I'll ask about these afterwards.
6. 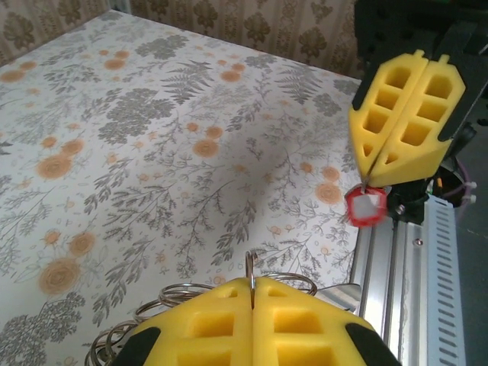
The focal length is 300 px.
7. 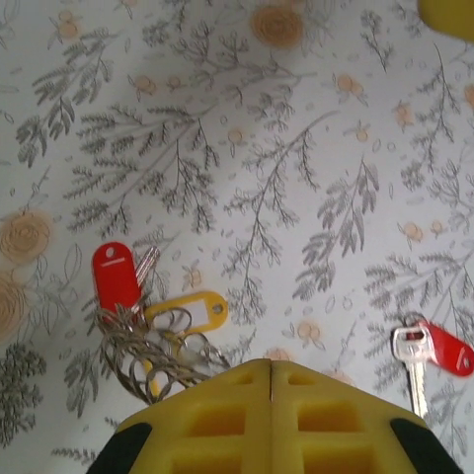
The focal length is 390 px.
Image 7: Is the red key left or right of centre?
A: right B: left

B: left

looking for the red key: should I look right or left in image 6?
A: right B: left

A: right

